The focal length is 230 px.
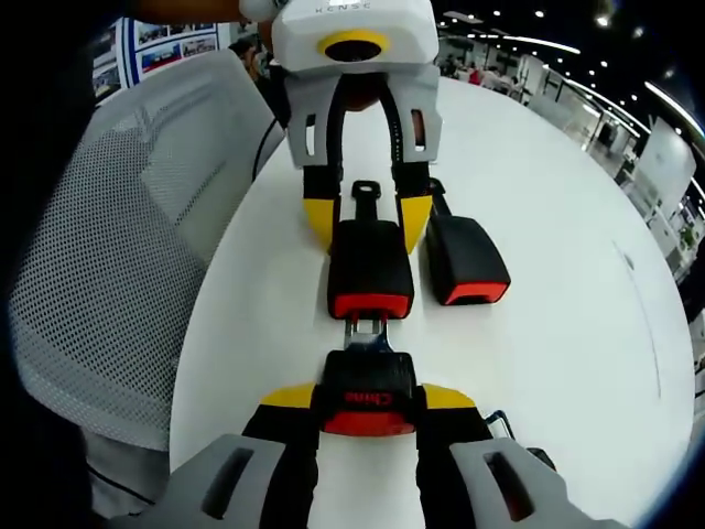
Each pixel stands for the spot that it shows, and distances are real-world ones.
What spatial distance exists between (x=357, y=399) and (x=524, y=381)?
0.131 m

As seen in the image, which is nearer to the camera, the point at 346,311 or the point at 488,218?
the point at 346,311

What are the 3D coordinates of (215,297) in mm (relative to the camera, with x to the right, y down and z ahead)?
(-116, 19, 161)

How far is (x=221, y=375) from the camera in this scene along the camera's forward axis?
5.05 inches

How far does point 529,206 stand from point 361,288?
0.278 m

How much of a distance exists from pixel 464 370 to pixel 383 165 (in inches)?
9.60

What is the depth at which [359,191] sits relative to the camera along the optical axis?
22.6 centimetres

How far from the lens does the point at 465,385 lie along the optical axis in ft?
0.434

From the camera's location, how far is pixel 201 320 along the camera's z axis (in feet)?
0.488

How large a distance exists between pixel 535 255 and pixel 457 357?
0.157 m

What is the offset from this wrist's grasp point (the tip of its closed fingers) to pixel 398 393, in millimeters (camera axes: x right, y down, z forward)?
(15, -2, -22)

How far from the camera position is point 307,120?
0.402 ft

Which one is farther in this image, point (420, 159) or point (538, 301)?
point (538, 301)

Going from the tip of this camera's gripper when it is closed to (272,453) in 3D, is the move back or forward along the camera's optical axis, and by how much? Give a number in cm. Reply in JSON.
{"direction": "back", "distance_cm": 7.5}

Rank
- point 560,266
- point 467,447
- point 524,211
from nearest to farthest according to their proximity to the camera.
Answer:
1. point 467,447
2. point 560,266
3. point 524,211

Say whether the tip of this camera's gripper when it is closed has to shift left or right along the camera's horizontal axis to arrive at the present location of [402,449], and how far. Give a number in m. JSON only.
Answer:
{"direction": "right", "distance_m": 0.021}

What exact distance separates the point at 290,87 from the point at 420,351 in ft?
0.619

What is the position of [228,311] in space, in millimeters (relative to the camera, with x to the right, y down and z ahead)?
(-100, 29, 155)

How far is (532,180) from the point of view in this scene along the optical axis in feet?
0.989

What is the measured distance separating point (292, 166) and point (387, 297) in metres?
0.222

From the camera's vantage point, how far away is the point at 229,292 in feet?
0.538

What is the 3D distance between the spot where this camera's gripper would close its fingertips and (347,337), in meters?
0.030

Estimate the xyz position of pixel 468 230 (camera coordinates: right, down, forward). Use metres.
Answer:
(0.086, -0.033, 0.170)

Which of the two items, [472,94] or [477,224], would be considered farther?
[472,94]

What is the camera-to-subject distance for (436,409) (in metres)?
0.080

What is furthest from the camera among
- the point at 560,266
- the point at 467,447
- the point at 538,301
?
the point at 560,266

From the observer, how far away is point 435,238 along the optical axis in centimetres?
17.1
